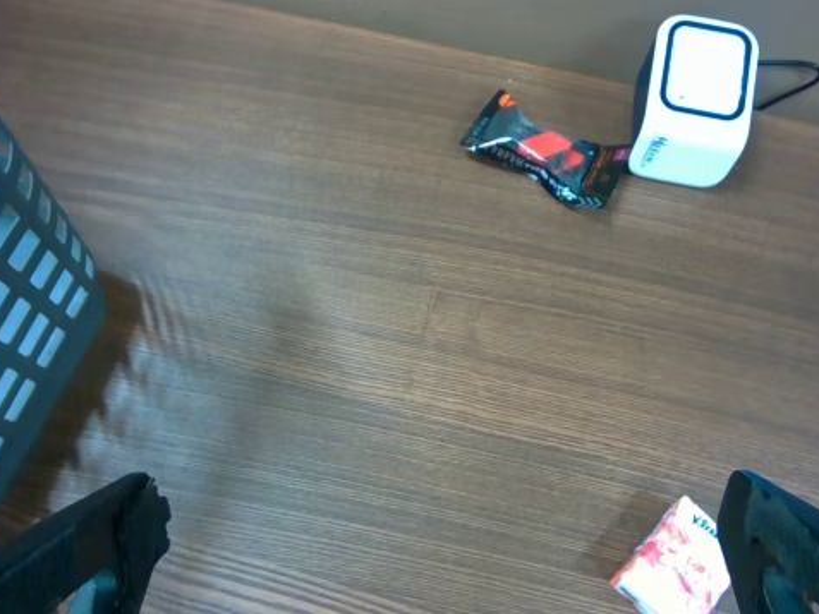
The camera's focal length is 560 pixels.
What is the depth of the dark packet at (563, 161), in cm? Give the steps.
Actual span ≈ 13.7 cm
Edge pixels: (475, 122), (614, 184)
Apparent span = sqrt((614 - 475)^2 + (184 - 122)^2) = 152 px
Depth = focal length * actual span / apparent span = 560 * 13.7 / 152 = 50.5 cm
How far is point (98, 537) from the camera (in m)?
0.079
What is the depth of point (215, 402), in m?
0.400
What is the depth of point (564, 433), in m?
0.406
